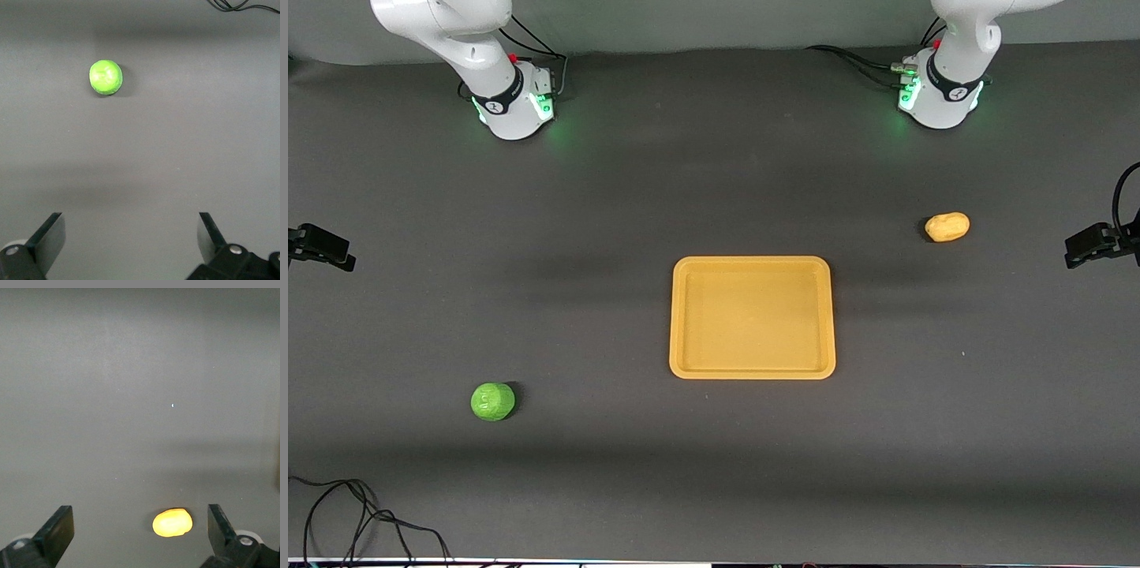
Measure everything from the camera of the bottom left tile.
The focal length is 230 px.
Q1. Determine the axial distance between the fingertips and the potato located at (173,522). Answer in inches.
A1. 13.4

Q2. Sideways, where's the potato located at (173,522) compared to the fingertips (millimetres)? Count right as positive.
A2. +50

